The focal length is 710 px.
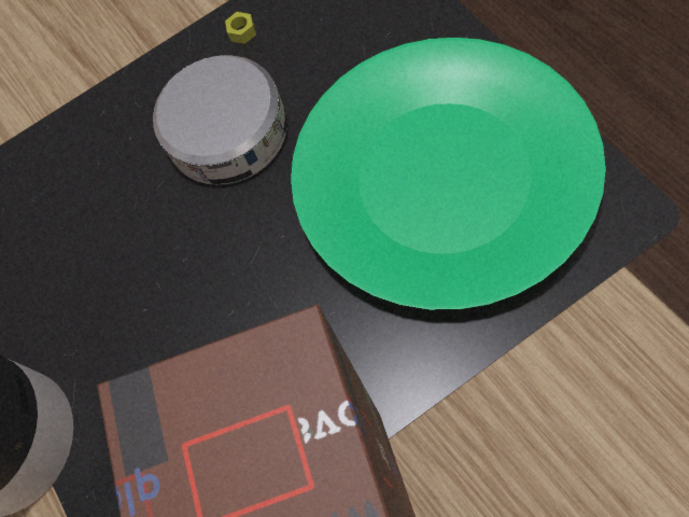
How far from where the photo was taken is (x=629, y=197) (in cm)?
43.3

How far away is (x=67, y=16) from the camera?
1.853 feet

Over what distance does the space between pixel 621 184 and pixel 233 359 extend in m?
0.304

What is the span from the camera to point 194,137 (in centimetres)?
45.6

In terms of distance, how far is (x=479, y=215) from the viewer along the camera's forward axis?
17.27 inches

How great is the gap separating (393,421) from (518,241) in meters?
0.129

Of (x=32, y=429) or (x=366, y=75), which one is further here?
(x=366, y=75)

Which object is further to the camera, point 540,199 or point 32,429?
point 540,199

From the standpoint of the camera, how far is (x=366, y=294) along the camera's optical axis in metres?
0.434

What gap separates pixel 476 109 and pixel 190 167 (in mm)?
191

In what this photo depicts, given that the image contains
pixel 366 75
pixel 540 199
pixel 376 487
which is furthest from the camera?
pixel 366 75

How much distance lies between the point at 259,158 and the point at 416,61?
0.123 meters

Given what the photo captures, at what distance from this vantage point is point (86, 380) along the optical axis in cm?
44.0

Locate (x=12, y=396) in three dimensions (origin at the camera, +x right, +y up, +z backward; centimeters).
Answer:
(-17.4, -7.2, -37.3)

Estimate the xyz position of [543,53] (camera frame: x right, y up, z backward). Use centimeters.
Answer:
(41.9, 43.2, -150.3)

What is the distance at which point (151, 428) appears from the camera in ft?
0.725

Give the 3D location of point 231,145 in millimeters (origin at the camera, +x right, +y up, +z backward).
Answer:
(-71, 71, -449)

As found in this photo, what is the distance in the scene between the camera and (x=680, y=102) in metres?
1.409

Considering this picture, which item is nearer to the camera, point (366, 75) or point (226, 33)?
point (366, 75)

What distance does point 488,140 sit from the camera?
45.8cm

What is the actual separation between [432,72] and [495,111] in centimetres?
5.0

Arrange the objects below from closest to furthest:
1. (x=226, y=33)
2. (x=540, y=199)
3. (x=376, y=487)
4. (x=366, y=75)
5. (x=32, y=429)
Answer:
(x=376, y=487), (x=32, y=429), (x=540, y=199), (x=366, y=75), (x=226, y=33)

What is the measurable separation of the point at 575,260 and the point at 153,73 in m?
0.327
